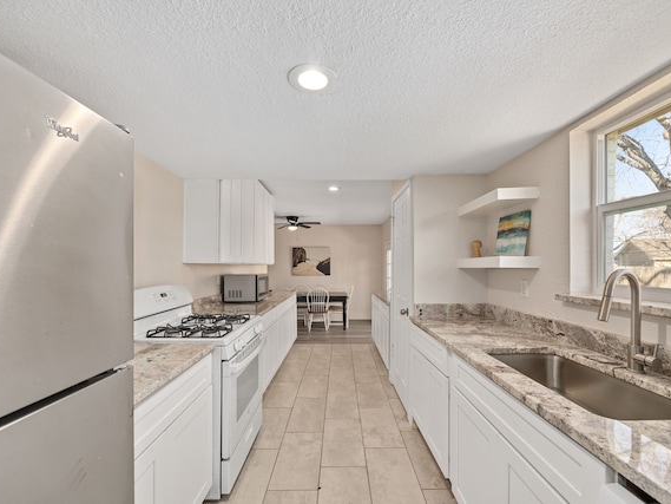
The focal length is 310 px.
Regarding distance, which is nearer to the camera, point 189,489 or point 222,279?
point 189,489

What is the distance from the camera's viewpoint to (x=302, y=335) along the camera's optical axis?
5768 millimetres

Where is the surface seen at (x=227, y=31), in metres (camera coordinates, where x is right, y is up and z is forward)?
(-0.36, 0.74, 1.04)

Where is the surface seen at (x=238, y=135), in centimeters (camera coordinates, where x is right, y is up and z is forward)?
(-58, 70, 187)

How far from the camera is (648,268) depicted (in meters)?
1.38

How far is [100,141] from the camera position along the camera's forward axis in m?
0.75

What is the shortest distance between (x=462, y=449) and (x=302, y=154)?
6.62 feet

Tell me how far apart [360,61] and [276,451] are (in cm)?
247

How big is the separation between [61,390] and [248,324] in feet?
5.30

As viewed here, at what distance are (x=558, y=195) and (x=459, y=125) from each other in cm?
74

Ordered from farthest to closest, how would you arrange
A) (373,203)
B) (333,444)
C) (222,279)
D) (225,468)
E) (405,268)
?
(373,203), (222,279), (405,268), (333,444), (225,468)

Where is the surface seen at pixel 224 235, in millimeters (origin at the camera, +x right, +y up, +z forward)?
(-1073, 160, 3025)

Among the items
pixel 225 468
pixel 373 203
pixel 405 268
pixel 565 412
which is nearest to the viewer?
pixel 565 412

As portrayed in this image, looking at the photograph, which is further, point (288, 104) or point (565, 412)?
point (288, 104)

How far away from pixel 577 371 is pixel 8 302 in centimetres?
199

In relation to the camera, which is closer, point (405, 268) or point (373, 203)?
point (405, 268)

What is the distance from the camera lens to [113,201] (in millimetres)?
792

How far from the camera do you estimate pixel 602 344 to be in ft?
4.82

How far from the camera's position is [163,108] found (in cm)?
155

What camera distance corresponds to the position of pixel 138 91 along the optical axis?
4.61 feet

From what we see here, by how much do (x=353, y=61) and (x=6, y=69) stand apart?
3.25 feet

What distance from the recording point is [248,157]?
7.42ft

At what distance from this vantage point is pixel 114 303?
0.79 m
